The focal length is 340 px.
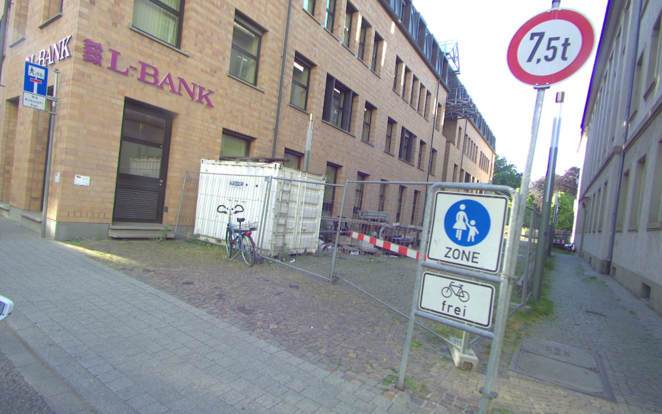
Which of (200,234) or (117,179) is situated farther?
(200,234)

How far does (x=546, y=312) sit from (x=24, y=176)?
13.4 meters

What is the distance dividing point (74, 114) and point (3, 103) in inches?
235

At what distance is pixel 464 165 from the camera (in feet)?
125

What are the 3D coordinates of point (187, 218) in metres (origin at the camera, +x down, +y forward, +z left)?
(0.05, 10.34, 4.40)

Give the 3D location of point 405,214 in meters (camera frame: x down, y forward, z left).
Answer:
(-0.13, 25.07, -5.43)

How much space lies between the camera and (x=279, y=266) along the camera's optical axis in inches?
312

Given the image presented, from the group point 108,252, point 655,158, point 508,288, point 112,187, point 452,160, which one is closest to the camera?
point 508,288

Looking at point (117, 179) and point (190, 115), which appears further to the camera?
point (190, 115)

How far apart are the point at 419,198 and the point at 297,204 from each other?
1974 centimetres

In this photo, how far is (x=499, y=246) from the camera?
8.58 ft

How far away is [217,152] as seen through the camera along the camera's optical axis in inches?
433

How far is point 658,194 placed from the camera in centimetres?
878

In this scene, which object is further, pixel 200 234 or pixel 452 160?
pixel 452 160

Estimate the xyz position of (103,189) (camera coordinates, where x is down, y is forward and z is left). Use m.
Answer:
(-0.65, 8.47, 5.69)

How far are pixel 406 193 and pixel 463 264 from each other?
22641 millimetres

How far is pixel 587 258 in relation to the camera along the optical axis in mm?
20260

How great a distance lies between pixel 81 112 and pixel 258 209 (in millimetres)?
4541

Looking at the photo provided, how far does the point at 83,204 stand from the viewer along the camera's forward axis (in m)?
8.14

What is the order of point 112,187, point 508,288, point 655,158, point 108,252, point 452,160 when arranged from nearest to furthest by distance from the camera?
point 508,288 < point 108,252 < point 112,187 < point 655,158 < point 452,160

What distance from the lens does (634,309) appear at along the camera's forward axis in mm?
8085

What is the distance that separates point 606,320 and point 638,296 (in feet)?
11.9

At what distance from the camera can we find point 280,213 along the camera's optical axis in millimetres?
8787
